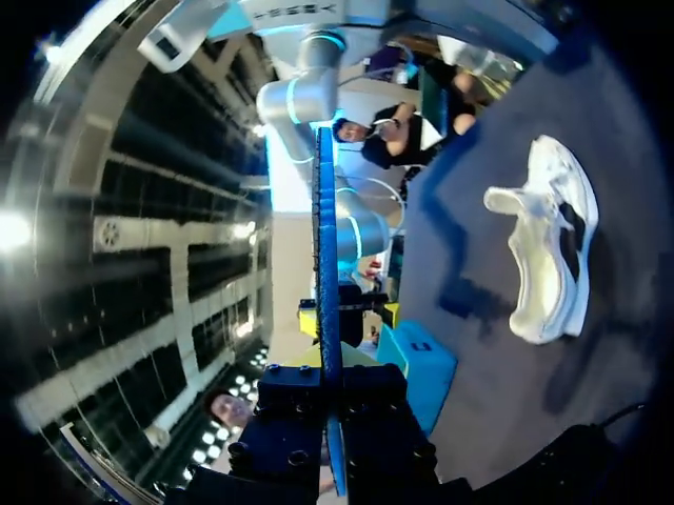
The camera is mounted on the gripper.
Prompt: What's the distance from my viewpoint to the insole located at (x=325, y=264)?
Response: roughly 0.08 m

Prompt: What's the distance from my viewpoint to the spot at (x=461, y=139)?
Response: roughly 0.51 m

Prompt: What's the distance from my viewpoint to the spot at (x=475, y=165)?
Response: roughly 0.46 m

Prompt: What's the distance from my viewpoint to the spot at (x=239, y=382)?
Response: roughly 4.93 m

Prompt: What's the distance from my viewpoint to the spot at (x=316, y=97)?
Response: roughly 0.39 m

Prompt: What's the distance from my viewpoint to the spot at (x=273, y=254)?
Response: roughly 2.58 m

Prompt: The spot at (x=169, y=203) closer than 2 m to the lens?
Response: no

